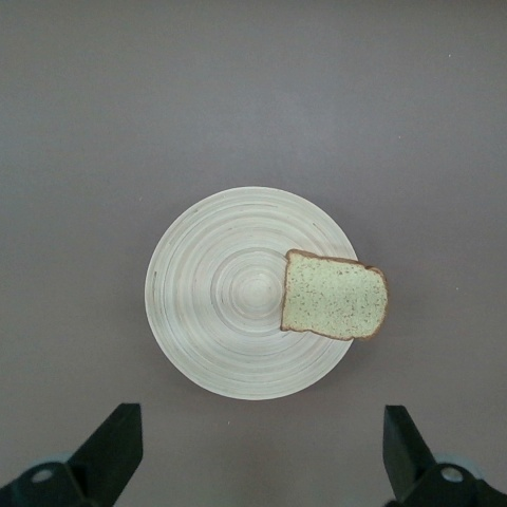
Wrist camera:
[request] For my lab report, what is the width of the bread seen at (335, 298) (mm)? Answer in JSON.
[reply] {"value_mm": 140}
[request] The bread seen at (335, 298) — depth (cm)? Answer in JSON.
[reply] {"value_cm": 55.0}
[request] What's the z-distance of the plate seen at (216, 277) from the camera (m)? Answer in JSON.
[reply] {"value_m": 0.579}
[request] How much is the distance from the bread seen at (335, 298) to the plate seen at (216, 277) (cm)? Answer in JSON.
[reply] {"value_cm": 17.0}
